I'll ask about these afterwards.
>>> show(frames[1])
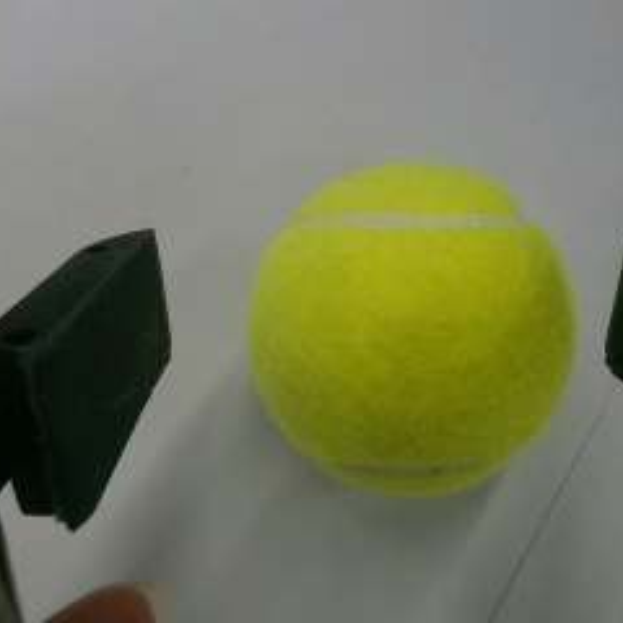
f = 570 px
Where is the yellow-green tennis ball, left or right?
right
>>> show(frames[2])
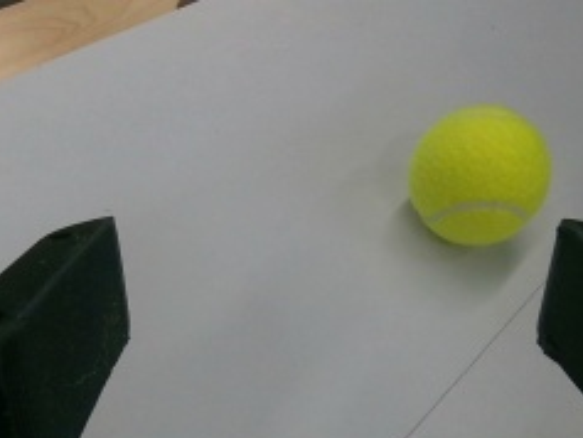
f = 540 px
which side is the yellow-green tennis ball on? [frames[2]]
right
